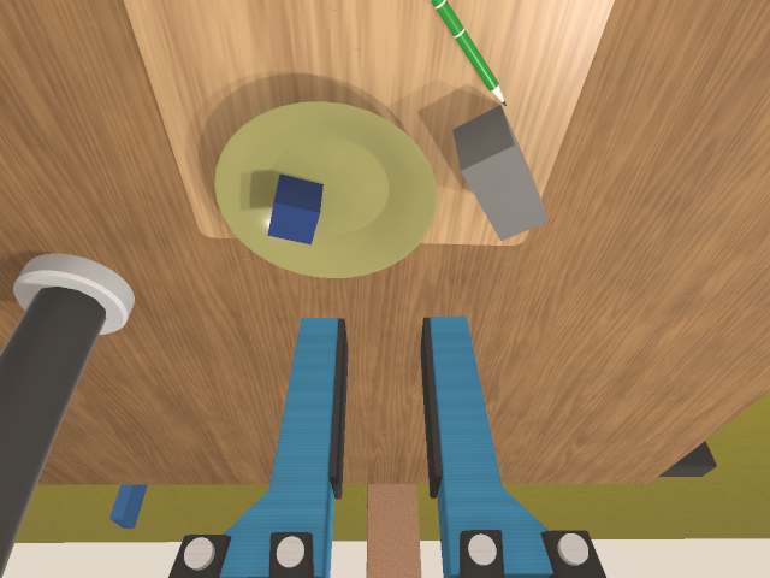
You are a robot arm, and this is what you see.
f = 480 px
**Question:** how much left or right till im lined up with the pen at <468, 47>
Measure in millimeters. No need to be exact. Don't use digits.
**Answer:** Right: forty-nine millimetres

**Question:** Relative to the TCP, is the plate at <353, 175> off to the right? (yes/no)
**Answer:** No

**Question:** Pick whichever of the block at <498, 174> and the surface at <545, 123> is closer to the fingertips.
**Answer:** The block at <498, 174>

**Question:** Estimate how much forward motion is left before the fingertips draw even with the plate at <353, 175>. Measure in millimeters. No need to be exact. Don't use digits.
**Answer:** Two hundred eleven millimetres

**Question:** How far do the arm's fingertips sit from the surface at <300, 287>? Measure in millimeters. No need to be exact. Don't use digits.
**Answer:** Three hundred twenty-nine millimetres

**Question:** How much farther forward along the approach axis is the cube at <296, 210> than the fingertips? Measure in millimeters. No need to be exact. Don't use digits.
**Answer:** One hundred seventy-eight millimetres

